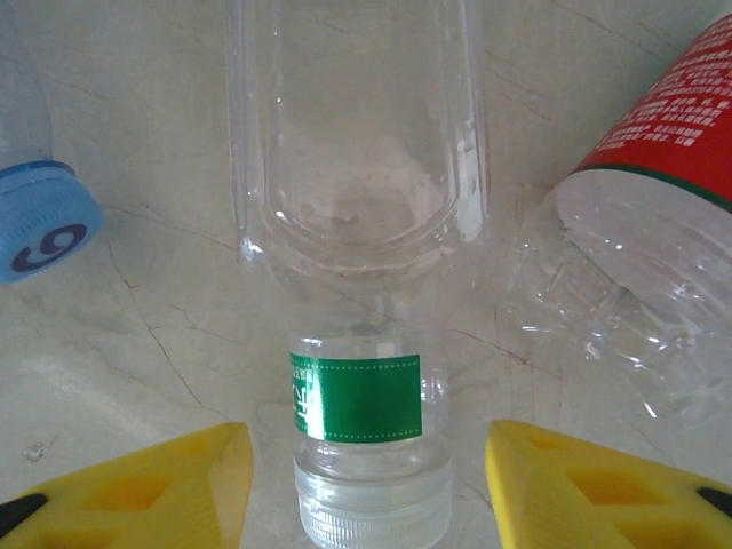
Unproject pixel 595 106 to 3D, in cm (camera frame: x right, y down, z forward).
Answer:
(7.8, -5.6, 14.8)

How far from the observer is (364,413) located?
9.9 cm

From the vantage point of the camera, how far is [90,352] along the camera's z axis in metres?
0.143

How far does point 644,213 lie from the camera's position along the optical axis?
9.8 centimetres

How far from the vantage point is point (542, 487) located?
65 mm

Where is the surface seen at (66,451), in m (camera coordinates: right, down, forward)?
(-0.094, 0.056, 0.143)

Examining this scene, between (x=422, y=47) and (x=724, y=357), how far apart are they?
12.1 centimetres

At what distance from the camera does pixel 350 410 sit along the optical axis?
0.324ft

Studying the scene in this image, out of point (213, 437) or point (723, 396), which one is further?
point (723, 396)

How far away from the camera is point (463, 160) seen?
147 millimetres

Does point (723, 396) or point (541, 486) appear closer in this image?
point (541, 486)

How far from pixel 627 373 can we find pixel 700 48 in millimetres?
96

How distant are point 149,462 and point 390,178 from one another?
106 mm

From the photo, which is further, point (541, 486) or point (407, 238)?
point (407, 238)

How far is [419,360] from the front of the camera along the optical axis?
10.3 centimetres

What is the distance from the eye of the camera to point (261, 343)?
0.145m

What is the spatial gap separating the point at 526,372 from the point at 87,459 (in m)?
0.145

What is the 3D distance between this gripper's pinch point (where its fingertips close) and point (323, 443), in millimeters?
14

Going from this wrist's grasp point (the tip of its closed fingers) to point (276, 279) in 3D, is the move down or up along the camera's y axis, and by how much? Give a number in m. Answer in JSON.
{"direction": "up", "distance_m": 0.034}

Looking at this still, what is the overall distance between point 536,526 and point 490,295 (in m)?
0.086

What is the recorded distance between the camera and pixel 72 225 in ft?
0.369

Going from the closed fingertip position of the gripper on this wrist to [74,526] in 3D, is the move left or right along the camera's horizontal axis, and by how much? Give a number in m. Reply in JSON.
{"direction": "left", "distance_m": 0.038}

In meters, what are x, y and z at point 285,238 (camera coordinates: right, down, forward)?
(-0.024, -0.012, 0.145)

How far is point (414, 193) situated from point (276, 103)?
54 mm

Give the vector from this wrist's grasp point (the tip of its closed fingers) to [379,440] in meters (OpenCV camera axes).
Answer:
(0.003, 0.002, 0.007)
